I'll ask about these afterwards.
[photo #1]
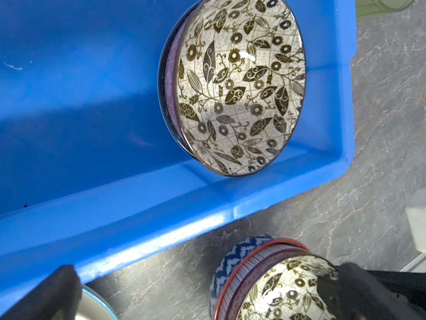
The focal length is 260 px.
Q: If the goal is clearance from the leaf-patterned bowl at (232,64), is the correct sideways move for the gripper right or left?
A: left
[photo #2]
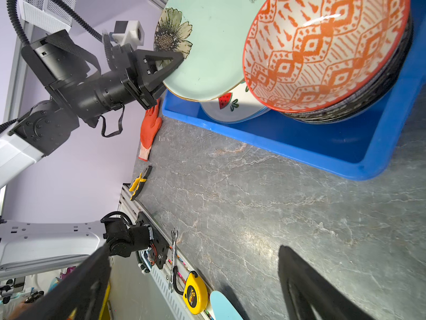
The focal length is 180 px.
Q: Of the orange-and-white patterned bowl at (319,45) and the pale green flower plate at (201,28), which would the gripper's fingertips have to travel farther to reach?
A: the pale green flower plate
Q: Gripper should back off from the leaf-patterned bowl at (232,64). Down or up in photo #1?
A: down
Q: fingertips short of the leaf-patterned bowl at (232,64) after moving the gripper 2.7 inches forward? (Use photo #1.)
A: yes
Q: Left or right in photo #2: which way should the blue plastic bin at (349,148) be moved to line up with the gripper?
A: left
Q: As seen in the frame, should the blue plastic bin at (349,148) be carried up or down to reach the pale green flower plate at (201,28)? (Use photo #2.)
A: up
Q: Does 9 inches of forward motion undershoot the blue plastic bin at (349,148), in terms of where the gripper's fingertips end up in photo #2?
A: no
